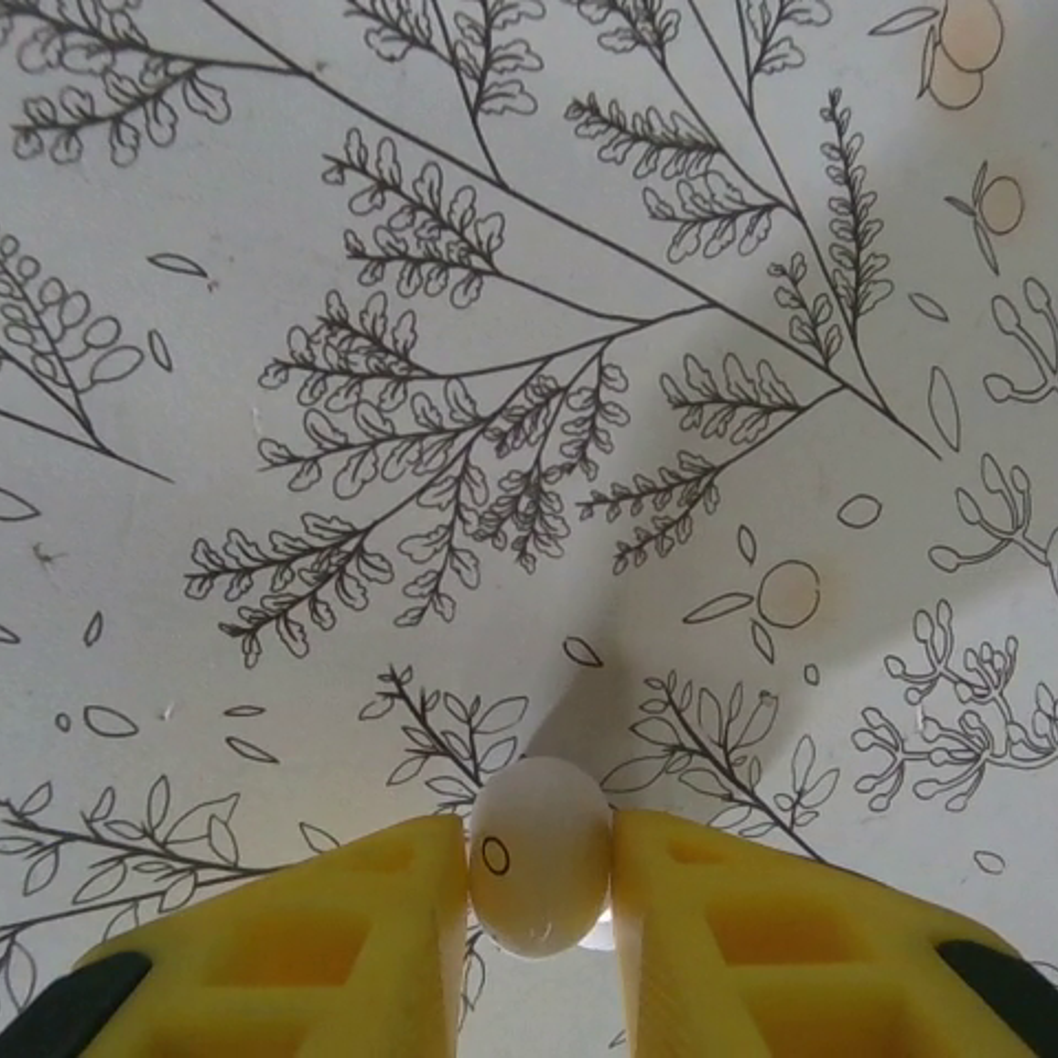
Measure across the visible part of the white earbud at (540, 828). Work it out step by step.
True size ~ 2.0 cm
Opposite edges: (540, 757), (540, 957)
Apparent size = 957 - 757 = 200 px
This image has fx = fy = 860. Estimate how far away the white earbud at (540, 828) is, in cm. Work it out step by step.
Depth = focal length * true size / apparent size = 860 * 2.0 / 200 = 8.6 cm
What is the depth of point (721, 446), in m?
0.100
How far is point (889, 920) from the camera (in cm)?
6.6
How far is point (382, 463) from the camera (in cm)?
8.8
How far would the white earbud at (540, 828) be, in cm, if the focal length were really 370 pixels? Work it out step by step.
Depth = focal length * true size / apparent size = 370 * 2.0 / 200 = 3.7 cm
